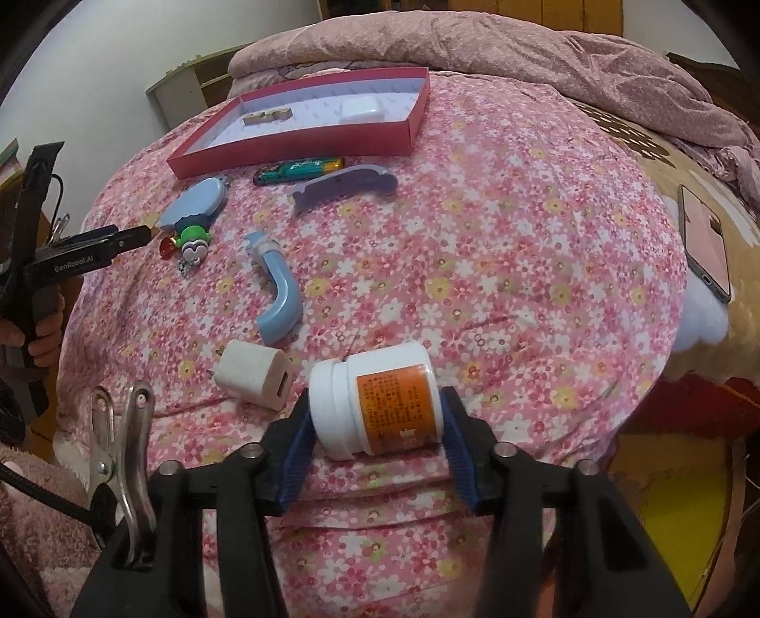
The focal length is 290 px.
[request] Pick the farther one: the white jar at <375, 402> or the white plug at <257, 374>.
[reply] The white plug is further away.
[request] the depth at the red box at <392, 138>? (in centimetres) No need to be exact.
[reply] About 19 cm from the camera.
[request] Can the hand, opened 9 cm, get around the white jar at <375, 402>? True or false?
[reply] True.
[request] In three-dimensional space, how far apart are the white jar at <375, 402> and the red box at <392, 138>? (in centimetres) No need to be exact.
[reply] Around 19 cm.
